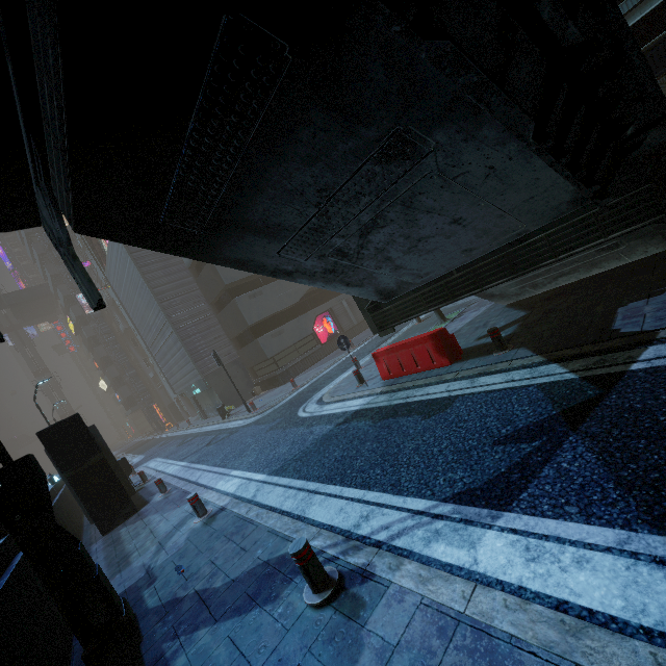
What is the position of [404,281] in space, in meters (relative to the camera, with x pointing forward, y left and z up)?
(6.74, -1.44, 1.04)

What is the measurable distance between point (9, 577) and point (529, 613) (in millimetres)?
6699

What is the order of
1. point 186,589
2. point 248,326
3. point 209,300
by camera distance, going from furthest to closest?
point 209,300
point 248,326
point 186,589

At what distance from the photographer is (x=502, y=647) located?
94.0 inches

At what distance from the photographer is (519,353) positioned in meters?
6.90

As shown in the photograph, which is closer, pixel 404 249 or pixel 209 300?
pixel 404 249

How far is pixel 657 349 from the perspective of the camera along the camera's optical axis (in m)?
4.71

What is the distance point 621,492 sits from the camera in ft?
9.84

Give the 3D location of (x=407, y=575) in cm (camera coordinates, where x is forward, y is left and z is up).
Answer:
(333, -74, -243)

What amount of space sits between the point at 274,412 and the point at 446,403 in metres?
10.0

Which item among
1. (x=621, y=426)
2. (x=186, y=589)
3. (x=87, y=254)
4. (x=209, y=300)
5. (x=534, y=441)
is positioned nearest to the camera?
(x=621, y=426)

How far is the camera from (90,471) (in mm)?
10727

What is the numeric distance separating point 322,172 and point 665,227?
24.8 feet

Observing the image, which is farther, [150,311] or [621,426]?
[150,311]

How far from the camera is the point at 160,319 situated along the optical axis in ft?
78.6

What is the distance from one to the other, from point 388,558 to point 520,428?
2506 mm

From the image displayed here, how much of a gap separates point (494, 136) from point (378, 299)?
4354mm

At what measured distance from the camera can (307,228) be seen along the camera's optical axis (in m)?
4.80

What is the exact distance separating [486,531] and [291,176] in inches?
170

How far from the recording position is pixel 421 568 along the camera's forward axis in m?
3.32

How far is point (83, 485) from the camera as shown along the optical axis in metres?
10.6

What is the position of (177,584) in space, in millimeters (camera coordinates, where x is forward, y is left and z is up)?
(5531, 2584, -4174)
